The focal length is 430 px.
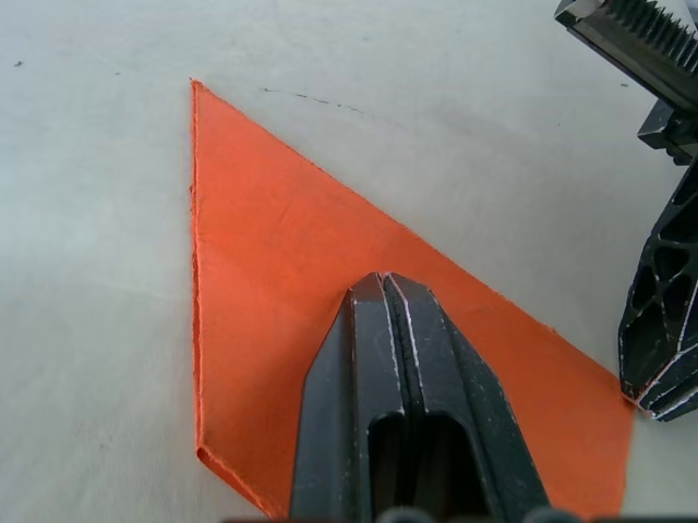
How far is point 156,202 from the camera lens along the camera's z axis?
101 millimetres

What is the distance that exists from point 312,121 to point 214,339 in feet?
0.238

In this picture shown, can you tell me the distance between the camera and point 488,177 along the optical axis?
0.452 ft

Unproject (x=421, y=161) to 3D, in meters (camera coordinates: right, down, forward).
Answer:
(0.022, -0.031, 0.134)

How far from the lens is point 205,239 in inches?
3.81

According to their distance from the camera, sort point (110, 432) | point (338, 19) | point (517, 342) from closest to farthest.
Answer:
point (110, 432), point (517, 342), point (338, 19)

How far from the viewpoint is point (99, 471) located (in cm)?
7.4

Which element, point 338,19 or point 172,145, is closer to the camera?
point 172,145

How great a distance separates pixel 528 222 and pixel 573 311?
31 mm

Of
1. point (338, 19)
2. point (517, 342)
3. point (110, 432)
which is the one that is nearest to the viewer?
point (110, 432)

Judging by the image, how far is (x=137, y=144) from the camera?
0.357 ft

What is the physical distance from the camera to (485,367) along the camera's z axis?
68 millimetres

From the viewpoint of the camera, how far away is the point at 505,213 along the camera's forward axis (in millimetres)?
132

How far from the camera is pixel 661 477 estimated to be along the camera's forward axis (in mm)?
101

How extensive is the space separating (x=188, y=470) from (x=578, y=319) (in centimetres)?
10.1

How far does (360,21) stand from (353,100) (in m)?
0.043

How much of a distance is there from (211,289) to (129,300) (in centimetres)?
1.7

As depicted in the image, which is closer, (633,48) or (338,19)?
(633,48)

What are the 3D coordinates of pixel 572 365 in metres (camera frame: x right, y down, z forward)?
(0.055, 0.026, 0.105)

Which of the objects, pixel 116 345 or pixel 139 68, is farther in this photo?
pixel 139 68

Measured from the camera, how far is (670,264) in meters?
0.102

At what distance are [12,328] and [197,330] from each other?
0.035 meters

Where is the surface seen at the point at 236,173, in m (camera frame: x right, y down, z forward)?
(-0.029, -0.022, 0.108)
